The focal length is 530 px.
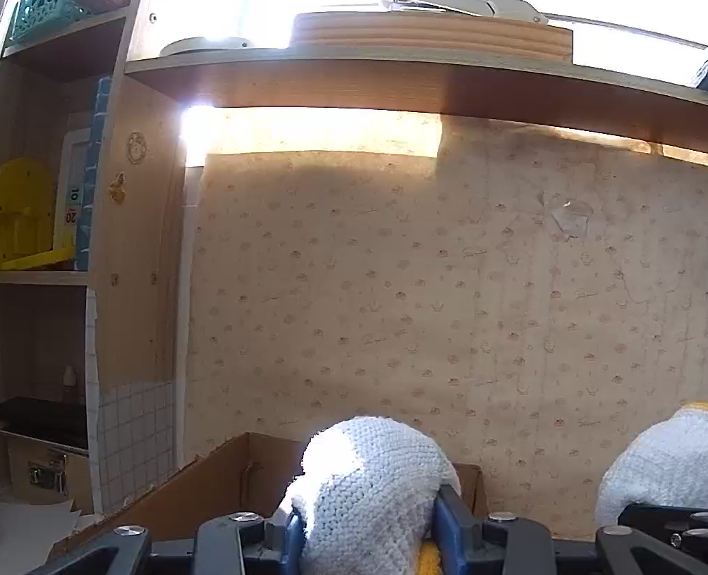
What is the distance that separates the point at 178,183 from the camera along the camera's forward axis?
51.5 cm

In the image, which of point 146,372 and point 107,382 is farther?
point 146,372

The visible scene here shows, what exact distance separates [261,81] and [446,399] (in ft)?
1.07

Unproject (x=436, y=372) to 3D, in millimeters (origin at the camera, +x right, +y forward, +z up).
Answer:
(75, 469, -77)

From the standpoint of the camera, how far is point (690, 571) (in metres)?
0.07

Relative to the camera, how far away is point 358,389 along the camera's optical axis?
19.09 inches

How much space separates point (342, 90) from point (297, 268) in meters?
0.17

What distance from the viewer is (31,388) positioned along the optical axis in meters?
0.55

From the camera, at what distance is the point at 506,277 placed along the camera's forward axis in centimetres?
45.9

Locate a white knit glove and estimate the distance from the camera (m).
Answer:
[374, 512], 0.108 m

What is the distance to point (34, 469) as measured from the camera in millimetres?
460

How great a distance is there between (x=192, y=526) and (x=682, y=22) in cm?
66.1

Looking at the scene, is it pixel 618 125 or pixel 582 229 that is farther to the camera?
pixel 582 229

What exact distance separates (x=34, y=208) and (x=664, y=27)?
2.255 ft

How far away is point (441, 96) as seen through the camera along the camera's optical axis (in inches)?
16.42

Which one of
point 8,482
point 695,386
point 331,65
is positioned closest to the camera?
point 331,65

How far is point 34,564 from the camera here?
348 mm

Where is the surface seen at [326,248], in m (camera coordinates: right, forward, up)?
(-0.026, 0.497, 0.037)
